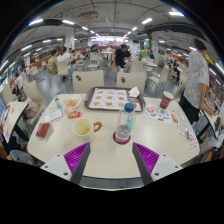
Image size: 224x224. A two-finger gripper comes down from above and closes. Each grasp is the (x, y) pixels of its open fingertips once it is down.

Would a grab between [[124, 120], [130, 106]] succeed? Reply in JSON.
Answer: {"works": true}

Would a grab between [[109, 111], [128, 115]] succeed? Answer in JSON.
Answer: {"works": false, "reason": "finger_hits_object"}

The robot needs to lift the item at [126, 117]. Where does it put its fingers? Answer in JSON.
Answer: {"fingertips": [[118, 113], [138, 112]]}

